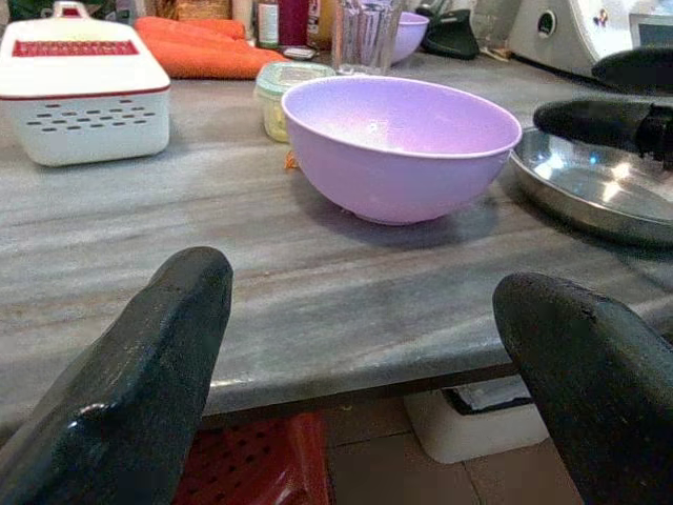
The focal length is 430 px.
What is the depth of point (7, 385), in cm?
14.9
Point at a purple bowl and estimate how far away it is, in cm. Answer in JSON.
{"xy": [403, 160], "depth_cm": 20.4}
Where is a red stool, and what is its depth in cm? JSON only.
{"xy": [267, 462], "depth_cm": 38.7}
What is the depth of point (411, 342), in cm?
18.1
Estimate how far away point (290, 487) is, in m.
0.403
